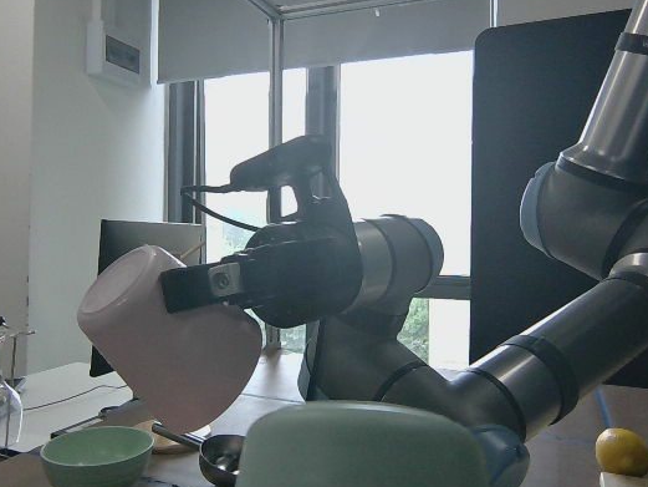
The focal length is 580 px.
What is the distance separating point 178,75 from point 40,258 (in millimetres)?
1271

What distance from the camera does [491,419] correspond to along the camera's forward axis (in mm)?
421

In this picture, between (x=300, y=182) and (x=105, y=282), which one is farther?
(x=300, y=182)

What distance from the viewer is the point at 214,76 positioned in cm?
307.5

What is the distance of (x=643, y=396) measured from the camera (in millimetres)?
1211

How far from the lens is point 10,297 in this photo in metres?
2.41

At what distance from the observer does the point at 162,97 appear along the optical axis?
3271 mm

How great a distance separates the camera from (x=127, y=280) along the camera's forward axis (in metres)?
0.36

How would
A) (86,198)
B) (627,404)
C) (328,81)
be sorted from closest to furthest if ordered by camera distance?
(627,404) → (86,198) → (328,81)

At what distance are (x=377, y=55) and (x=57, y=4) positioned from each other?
1.47 metres

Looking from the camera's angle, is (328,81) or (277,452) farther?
(328,81)

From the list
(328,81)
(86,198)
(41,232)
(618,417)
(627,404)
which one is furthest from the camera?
(328,81)

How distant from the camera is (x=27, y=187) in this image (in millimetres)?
2382

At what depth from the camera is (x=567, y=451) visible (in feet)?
2.91

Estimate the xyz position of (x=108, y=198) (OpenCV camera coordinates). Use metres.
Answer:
(-1.074, -0.224, 2.856)

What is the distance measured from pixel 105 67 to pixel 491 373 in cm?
271.6

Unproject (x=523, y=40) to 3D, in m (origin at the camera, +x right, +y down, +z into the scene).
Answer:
(0.820, -0.837, 2.389)

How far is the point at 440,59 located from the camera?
2929 mm

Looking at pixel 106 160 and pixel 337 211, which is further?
pixel 106 160

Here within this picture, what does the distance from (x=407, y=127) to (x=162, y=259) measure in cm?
275.0

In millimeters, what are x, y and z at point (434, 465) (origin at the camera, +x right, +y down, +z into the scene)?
(25, 50, 132)

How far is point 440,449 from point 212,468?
0.65m

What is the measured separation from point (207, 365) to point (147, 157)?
9.710 feet
